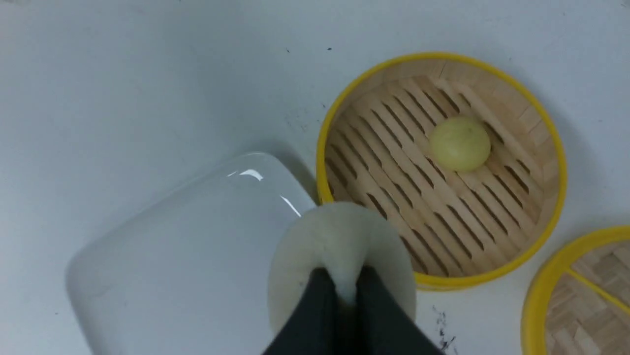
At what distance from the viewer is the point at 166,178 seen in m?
0.47

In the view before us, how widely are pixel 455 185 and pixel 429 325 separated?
135 mm

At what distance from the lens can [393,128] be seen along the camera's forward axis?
17.71 inches

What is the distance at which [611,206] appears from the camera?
1.497ft

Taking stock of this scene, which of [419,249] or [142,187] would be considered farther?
[142,187]

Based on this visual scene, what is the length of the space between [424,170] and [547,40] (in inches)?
9.48

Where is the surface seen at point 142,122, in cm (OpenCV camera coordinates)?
(-19.8, -6.9, 48.9)

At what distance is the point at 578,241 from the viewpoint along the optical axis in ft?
1.39

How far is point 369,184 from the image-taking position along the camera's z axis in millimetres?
430

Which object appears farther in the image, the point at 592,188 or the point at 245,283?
the point at 592,188

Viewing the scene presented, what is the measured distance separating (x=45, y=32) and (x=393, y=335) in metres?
0.60

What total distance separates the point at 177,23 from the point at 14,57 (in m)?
0.19

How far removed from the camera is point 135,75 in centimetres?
50.8

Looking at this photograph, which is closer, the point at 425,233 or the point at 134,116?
the point at 425,233

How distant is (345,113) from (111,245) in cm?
26.3

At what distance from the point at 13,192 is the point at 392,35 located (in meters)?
0.45

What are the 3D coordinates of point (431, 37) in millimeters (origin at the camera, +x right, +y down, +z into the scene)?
(125, -173, 524)

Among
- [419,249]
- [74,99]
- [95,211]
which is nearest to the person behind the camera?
[419,249]

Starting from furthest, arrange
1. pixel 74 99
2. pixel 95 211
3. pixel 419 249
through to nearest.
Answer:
pixel 74 99 → pixel 95 211 → pixel 419 249

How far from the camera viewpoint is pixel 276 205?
0.45m

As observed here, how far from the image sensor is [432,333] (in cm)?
41.8

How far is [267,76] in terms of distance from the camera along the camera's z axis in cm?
50.7

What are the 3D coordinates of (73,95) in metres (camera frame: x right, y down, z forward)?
(-0.280, -0.100, 0.500)
